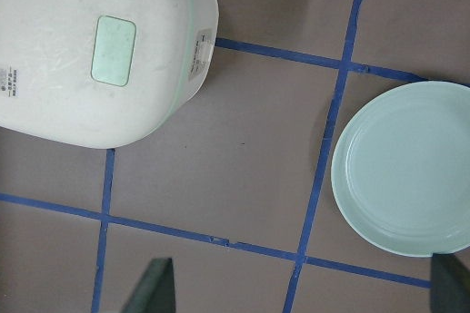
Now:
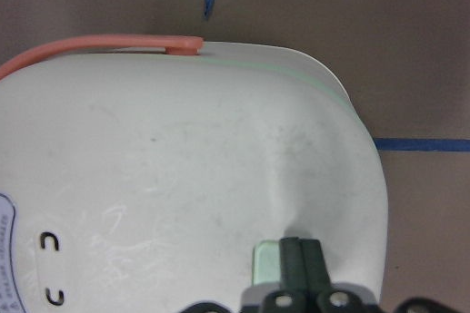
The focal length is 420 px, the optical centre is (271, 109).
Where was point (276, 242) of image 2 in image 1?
[111, 17]
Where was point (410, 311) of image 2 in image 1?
on the gripper
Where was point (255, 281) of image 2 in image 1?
[96, 39]
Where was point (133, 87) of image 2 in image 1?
out of view
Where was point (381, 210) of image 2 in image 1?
[175, 14]
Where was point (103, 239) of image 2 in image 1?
[13, 0]
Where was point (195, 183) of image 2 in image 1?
out of view
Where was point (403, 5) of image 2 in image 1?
out of view
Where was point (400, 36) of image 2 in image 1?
out of view
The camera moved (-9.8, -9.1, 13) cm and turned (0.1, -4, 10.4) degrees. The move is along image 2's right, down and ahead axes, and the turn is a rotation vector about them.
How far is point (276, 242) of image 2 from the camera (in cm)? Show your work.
Match in image 1: (111, 17)
Lens distortion: small
With the camera's turn undone = (111, 17) rotated by (-0.1, 4, -10.4) degrees = (130, 47)
Disparity in y = 47 − 242 = -195 px
Pixels from centre = 47 − 109 = -62 px
Depth = (focal length × move down − pixels from centre × move ahead) ÷ disparity = (420 × (-9.1) − (-62) × 13) ÷ (-195) = (-3822 − (-806)) ÷ (-195) = -3016 ÷ (-195) = 15.5 cm
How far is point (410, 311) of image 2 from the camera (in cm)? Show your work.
Match in image 1: it moves with the camera, so can't triangulate
Depth ≈ 10.6 cm
